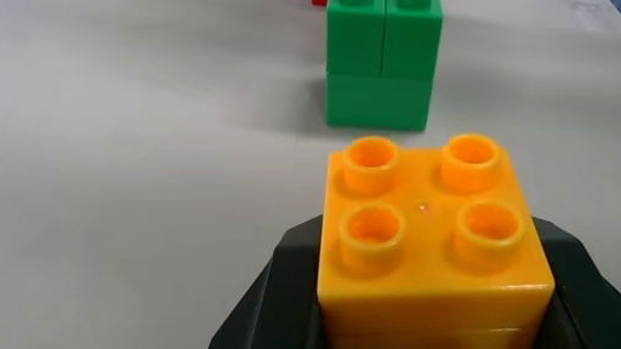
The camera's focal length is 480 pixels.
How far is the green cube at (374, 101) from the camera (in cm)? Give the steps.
Actual size ≈ 3.0 cm
Opposite edges: (326, 98), (428, 106)
Size in the image = √((428 − 326)² + (106 − 98)²) = 102 px
Depth = focal length × actual size / size in the image = 480 × 3.0 / 102 = 14.1 cm
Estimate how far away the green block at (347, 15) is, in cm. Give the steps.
Actual size ≈ 1.5 cm
Opposite edges: (326, 14), (383, 17)
Size in the image = √((383 − 326)² + (17 − 14)²) = 57 px
Depth = focal length × actual size / size in the image = 480 × 1.5 / 57 = 12.6 cm
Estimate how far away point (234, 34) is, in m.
0.183
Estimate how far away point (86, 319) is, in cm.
9.4
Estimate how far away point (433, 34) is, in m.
0.126
